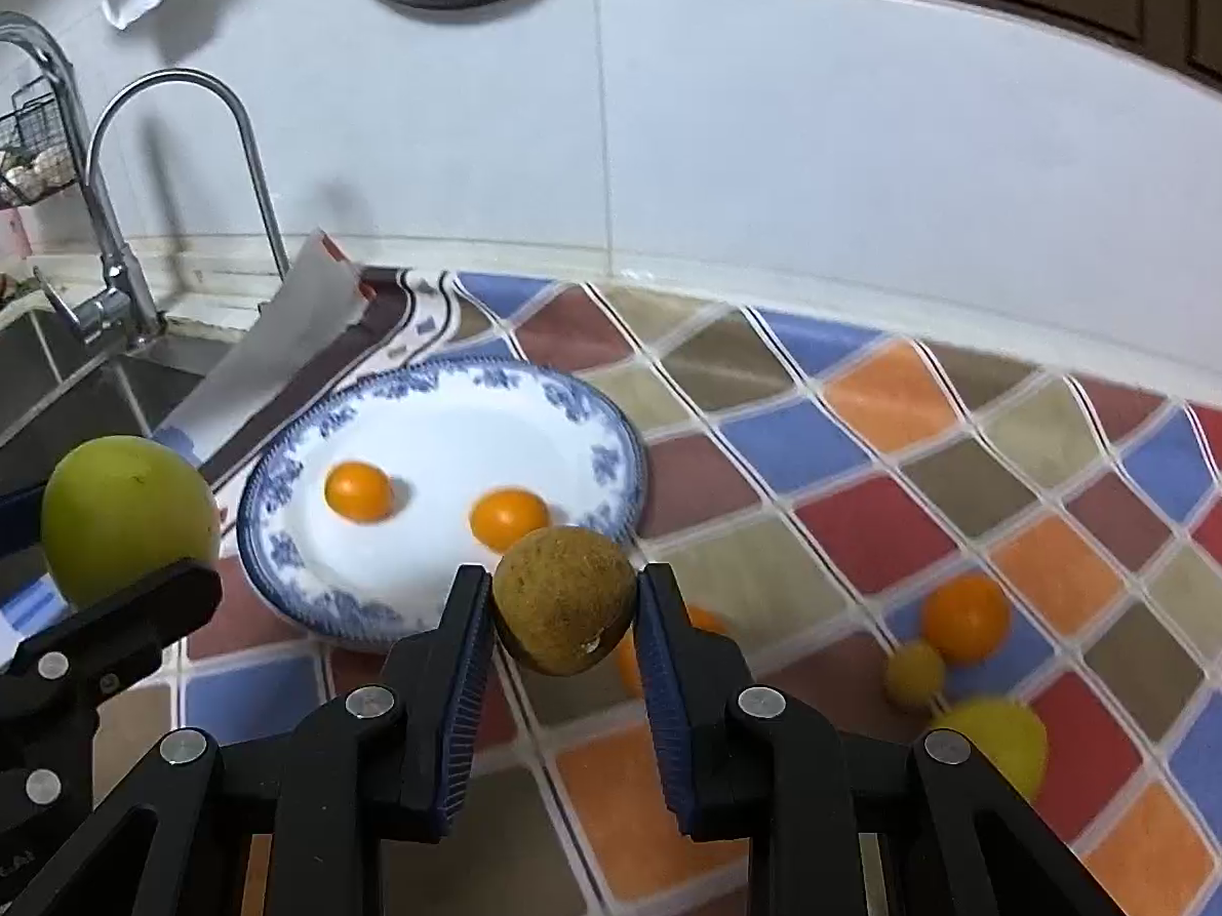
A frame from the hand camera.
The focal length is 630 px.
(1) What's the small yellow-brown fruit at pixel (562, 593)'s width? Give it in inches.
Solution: 1.0 inches, roughly.
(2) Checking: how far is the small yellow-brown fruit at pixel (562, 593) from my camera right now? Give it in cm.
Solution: Approximately 11.2 centimetres.
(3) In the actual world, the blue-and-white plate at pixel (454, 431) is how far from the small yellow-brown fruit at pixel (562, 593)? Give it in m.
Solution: That's roughly 0.268 metres.
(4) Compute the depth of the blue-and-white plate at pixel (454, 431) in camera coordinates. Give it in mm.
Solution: It's roughly 371 millimetres from the lens.
